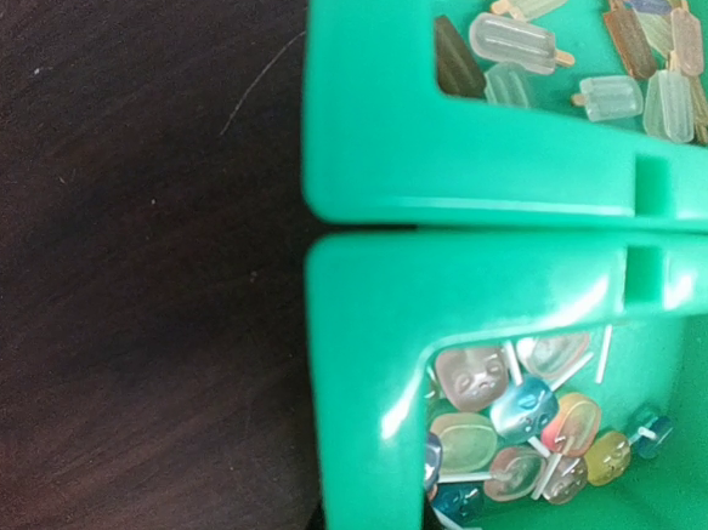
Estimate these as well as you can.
Operator: Distance of the spot at (635,110) from the lens, in inches?
Robot: 4.5
Operator: What is the true 3D distance from the spot at (581,22) to the spot at (140,519), in inches?
Robot: 10.9
Operator: Am I right that the spot at (165,397) is closer to the camera than the spot at (581,22), or not?
Robot: Nope.
Operator: Checking: how far is the spot at (630,488) from my camera right now, in inches?
Robot: 5.0
Operator: Is the spot at (244,257) more than 3 in from where the picture was taken?
Robot: Yep.
